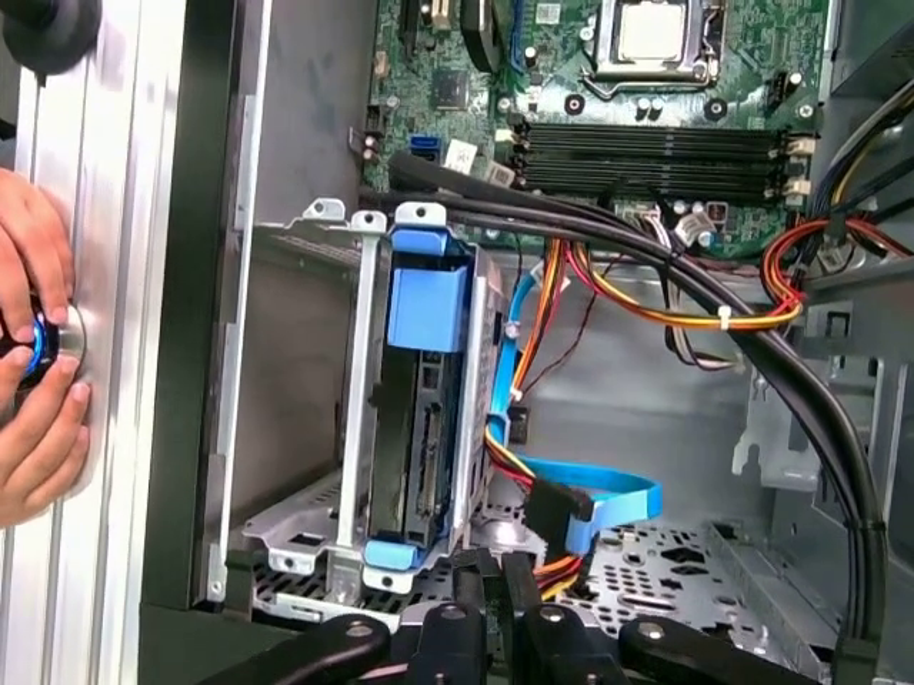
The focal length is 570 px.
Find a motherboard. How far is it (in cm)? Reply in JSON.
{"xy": [630, 106], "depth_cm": 31.2}
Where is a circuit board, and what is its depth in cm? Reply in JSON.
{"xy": [773, 36], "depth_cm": 29.8}
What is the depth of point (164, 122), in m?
0.389
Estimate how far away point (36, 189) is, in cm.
39.3
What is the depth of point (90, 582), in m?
0.398
